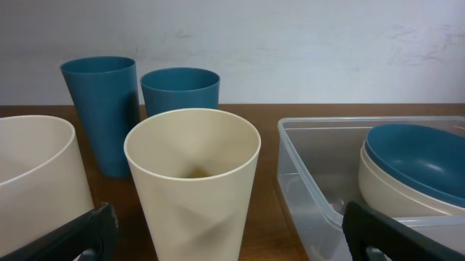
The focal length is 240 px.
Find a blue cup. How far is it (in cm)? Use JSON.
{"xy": [100, 78], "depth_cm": 27.9}
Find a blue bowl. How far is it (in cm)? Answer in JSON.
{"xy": [415, 151], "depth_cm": 36.1}
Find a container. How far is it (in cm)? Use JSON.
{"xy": [322, 141], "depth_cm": 35.8}
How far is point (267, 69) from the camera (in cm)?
61.9
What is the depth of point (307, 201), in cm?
25.2
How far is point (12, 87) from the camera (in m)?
0.564
